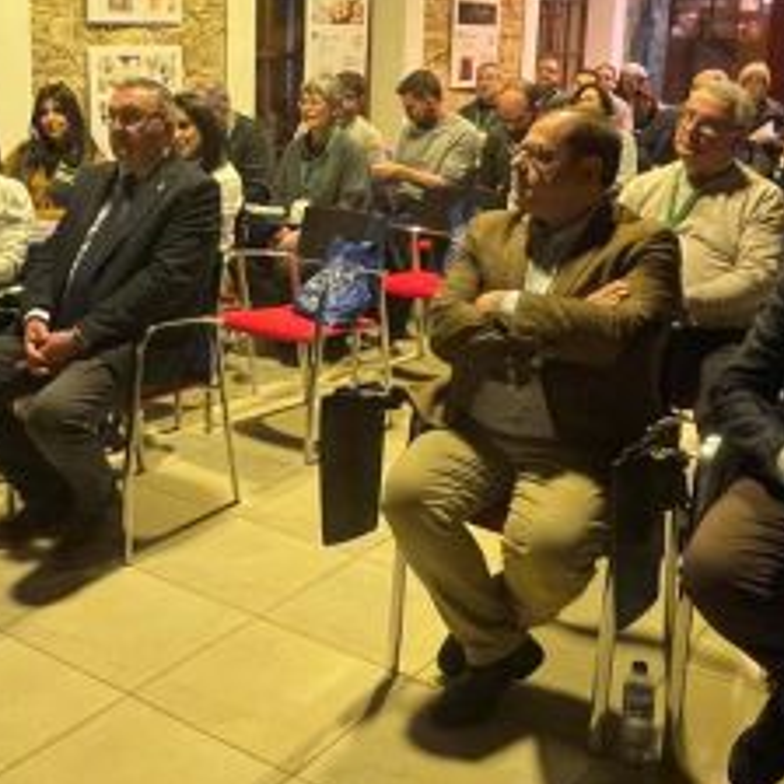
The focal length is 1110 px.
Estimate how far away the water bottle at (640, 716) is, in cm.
229.3
